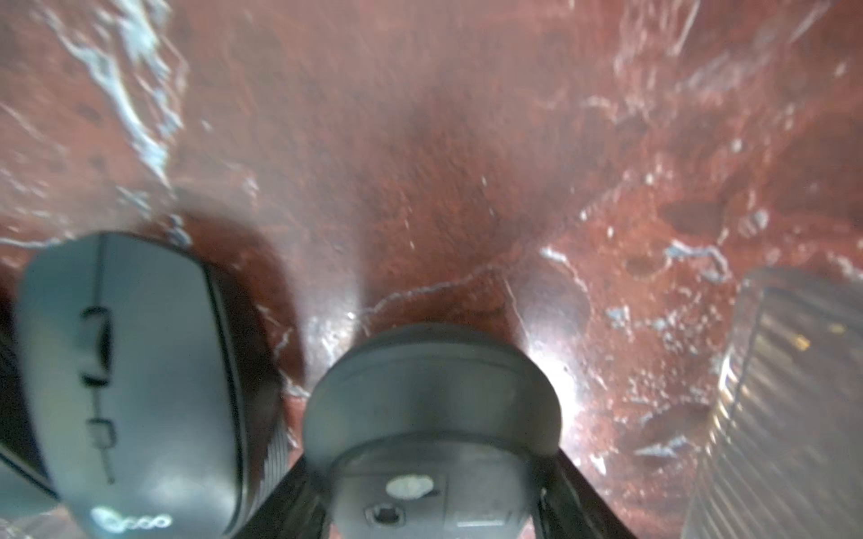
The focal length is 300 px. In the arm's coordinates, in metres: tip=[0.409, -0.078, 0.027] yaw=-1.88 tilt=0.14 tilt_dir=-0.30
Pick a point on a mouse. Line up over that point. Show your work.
Mouse: at (151, 380)
Going straight down, the gripper lands at: (431, 439)
Offset right in the picture ≈ -0.069 m
Offset up in the picture ≈ 0.031 m
Picture right, in the arm's axes = (cos(yaw), sin(yaw)) = (cos(-1.88), sin(-1.88)) = (-0.304, -0.953)
Picture up, in the arm's axes = (-sin(yaw), cos(yaw)) = (0.953, -0.304)
Move = offset right * picture right + offset up * picture up = -0.069 * (-0.304, -0.953) + 0.031 * (0.953, -0.304) = (0.051, 0.056) m
Goal = tip + move = (0.409, -0.078) + (0.051, 0.056) = (0.460, -0.022) m
Distance to move = sqrt(0.051^2 + 0.056^2) = 0.076 m
Already lined up (within 0.02 m)? 0.076 >= 0.02, so no
